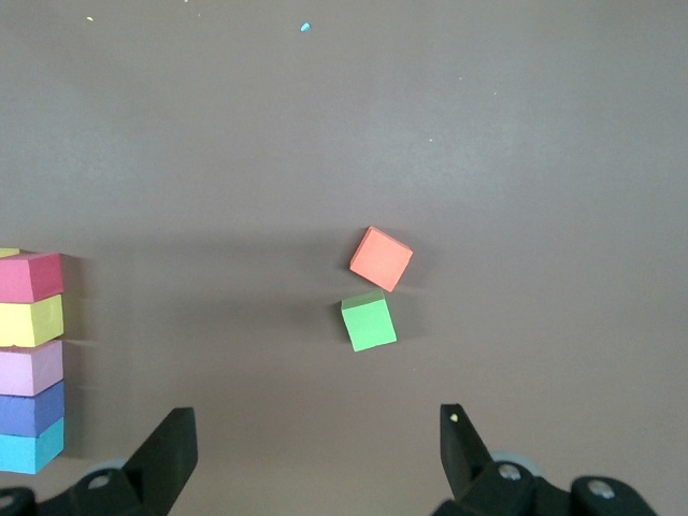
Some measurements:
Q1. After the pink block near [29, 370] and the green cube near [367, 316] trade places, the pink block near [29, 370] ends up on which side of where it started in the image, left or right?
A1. Right

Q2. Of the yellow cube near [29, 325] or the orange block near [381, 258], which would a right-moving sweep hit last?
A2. The orange block

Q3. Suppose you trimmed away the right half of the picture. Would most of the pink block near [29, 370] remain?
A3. Yes

